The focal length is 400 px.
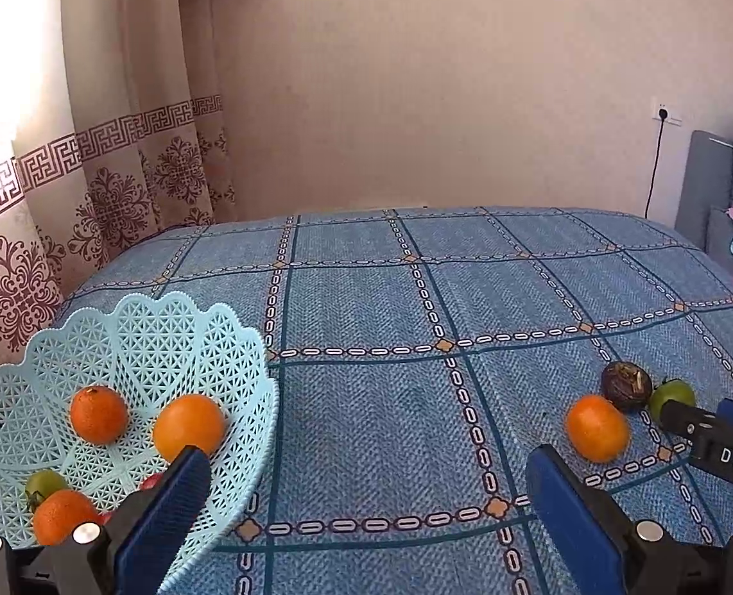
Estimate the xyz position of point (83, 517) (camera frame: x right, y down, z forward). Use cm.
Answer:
(-14.0, 10.3, 13.3)

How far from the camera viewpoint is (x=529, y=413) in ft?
0.750

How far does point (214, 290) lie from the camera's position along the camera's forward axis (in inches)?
13.43

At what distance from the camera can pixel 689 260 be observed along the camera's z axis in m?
0.386

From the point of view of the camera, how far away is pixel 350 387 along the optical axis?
0.818 ft

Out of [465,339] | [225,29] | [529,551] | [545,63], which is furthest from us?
[545,63]

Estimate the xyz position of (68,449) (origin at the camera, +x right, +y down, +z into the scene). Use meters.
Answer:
(-0.200, 0.095, 0.194)

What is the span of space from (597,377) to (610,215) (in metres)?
0.383

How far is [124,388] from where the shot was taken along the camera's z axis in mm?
235

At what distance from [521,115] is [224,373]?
1202 millimetres

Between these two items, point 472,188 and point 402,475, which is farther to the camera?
point 472,188

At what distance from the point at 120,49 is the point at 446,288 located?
2.018ft

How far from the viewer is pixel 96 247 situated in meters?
0.445

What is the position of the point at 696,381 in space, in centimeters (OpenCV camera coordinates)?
(26.7, 5.8, 23.1)

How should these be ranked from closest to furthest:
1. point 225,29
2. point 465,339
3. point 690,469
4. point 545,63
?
1. point 690,469
2. point 465,339
3. point 225,29
4. point 545,63

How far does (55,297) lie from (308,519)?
1.281ft

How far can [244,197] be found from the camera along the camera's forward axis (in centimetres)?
116.6

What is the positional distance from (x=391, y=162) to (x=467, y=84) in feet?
1.119

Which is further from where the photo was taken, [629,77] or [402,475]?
[629,77]

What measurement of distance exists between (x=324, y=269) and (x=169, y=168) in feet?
1.803

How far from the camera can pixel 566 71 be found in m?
0.999

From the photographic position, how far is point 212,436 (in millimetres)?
187

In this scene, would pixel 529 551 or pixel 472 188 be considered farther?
pixel 472 188
